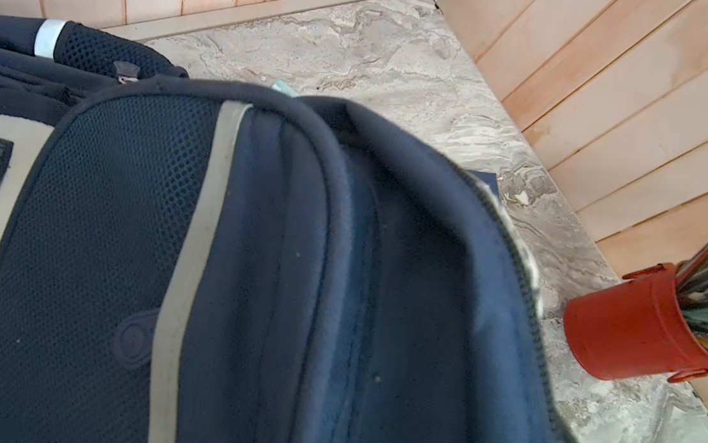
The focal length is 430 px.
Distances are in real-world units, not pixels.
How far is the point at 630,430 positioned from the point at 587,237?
0.718ft

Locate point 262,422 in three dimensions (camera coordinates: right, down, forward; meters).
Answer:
(-0.022, 0.044, 0.097)

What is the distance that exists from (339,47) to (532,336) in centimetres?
50.0

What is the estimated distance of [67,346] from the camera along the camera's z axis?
135 millimetres

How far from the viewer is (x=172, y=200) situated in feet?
0.443

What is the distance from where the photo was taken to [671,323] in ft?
1.447

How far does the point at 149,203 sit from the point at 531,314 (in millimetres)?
117

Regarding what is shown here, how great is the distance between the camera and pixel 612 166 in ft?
2.142

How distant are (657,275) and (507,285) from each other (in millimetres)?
468

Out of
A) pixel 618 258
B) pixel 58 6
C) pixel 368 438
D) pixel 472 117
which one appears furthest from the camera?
pixel 618 258

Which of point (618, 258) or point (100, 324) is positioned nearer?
point (100, 324)

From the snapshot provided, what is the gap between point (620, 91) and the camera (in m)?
0.618

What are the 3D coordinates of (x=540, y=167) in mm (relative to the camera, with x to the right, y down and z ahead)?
(244, -66, 628)

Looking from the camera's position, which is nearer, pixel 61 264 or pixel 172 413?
pixel 172 413

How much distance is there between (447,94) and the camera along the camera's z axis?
23.52 inches

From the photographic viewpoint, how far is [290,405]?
8.5cm

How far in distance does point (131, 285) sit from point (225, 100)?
66 mm

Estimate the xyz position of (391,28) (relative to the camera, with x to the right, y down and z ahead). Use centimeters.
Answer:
(4.4, -23.9, 59.9)

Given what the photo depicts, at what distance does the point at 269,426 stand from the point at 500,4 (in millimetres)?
710

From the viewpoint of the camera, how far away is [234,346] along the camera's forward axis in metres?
0.113

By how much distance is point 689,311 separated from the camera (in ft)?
1.444

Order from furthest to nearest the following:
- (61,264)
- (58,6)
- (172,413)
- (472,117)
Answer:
(472,117) → (58,6) → (61,264) → (172,413)

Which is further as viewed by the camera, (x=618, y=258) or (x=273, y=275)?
(x=618, y=258)
